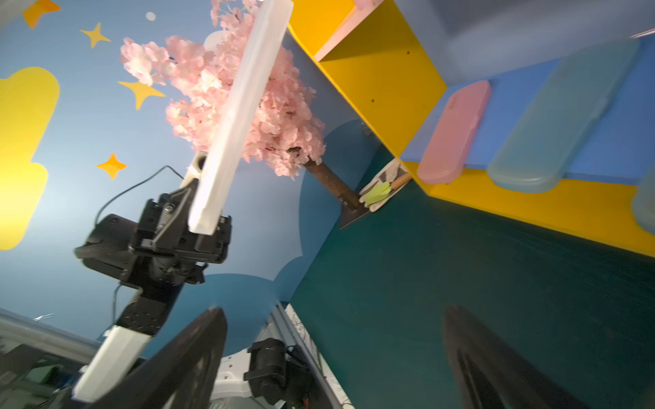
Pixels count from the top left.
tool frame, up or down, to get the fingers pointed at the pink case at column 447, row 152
down
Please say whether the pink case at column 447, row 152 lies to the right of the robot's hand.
Yep
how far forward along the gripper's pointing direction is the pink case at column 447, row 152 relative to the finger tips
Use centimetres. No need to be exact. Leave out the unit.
32
